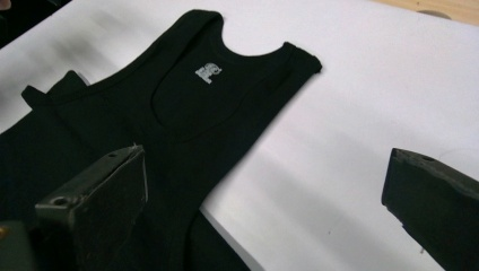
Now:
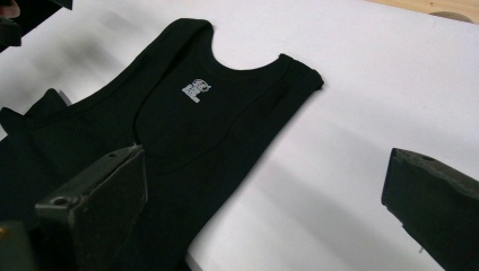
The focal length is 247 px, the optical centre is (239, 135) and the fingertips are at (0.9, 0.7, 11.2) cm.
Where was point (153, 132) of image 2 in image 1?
[169, 108]
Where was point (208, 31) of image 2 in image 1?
[218, 21]
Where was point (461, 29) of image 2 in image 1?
[441, 25]
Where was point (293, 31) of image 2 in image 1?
[296, 22]
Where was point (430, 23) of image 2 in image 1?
[415, 18]
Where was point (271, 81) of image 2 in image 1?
[276, 65]
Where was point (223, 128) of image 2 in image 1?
[233, 104]
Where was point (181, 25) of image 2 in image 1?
[193, 16]
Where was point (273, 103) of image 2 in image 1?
[278, 83]
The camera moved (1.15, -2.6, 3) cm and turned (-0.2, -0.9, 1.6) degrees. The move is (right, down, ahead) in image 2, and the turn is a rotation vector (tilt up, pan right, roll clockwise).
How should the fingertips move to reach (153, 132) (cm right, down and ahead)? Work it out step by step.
Same point in image 1: (169, 108)
Lens distortion: small
Without the rotation = (169, 108) rotated by (0.2, 0.9, -1.6) degrees = (172, 109)
Disparity in y = 109 - 132 = -23 px
Pixels from centre = 109 - 135 = -26 px
Depth = (focal length * move down - pixels from centre * move ahead) / disparity = (247 * (-2.6) - (-26) * 3) / (-23) = (-642.2 - (-78)) / (-23) = -564.2 / (-23) = 24.5 cm
Right of the camera = (x - centre x) * depth / focal length = (153 - 239) * 24.5 / 247 = -8.5 cm
Down from the camera = (y - centre y) * depth / focal length = (132 - 135) * 24.5 / 247 = -0.3 cm
Offset = (right, down, depth) - fingertips = (-8.5, -0.3, 24.5) - (0.9, 0.7, 11.2) = (-9.4, -1.0, 13.3) cm
Between the fingers? no
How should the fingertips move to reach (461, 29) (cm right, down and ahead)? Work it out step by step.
Same point in image 1: (441, 25)
Lens distortion: small
Without the rotation = (441, 25) rotated by (0.2, 0.9, -1.6) degrees = (445, 17)
Disparity in x = 445 - 461 = -16 px
Pixels from centre = 445 - 239 = 206 px
Depth = (focal length * move right - pixels from centre * move ahead) / disparity = (247 * 1.15 - 206 * 3) / (-16) = (284.05 - 618) / (-16) = -333.95 / (-16) = 20.9 cm
Right of the camera: about 19.0 cm
Down from the camera: about -9.0 cm
Offset = (right, down, depth) - fingertips = (19.0, -9.0, 20.9) - (0.9, 0.7, 11.2) = (18.1, -9.7, 9.7) cm
Between the fingers? no
